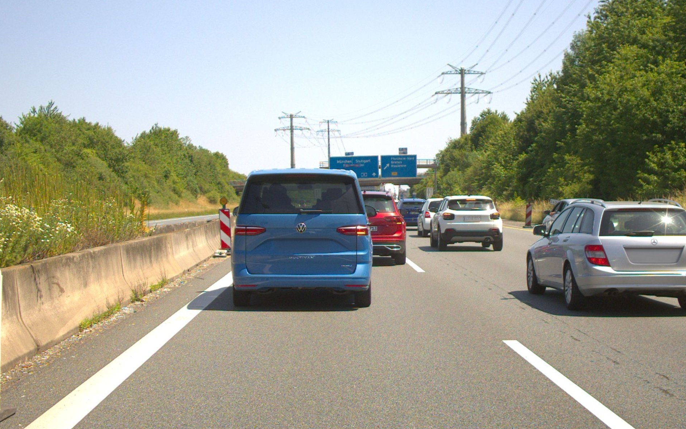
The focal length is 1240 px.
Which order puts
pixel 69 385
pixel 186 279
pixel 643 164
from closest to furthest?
pixel 69 385 < pixel 186 279 < pixel 643 164

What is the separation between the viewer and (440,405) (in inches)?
355

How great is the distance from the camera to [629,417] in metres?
8.54

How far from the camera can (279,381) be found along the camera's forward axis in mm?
10202

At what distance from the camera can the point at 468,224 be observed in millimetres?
33484

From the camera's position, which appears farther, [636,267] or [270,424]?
[636,267]

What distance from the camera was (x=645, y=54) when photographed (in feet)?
230

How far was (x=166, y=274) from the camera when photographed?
20377 mm

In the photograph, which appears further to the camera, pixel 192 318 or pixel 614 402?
pixel 192 318

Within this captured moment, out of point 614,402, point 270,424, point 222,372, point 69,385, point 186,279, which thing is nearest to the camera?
point 270,424

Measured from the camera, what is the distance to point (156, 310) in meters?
16.2

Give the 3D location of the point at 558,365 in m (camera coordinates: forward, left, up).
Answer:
(11.08, -1.93, -1.35)

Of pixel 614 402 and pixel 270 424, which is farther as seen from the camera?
pixel 614 402

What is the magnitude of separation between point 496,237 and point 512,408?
82.2ft

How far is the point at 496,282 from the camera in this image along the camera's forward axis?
21.6 m

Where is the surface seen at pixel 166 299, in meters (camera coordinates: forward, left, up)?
(17.97, 2.57, -1.22)

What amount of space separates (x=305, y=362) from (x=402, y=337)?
220 cm

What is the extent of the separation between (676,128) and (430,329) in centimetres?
4784

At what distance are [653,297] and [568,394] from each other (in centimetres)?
657

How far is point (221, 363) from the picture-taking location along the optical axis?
36.6 feet

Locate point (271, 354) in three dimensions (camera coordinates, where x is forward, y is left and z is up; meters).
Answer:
(11.84, 0.68, -1.33)

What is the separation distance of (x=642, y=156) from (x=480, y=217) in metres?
29.8

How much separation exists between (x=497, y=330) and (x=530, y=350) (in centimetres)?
186
